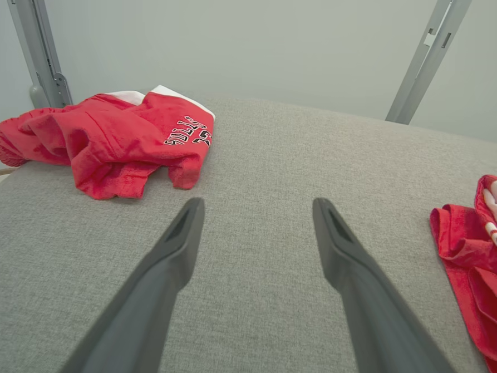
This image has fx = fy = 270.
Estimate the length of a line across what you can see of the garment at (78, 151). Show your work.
Actual size ~ 24.1 cm
Endpoints: (2, 162), (211, 133)
Size in pixels = sqrt((211 - 2)**2 + (162 - 133)**2) = 211 px
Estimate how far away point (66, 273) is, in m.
0.195
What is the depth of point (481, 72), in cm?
68.0
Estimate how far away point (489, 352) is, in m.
0.176
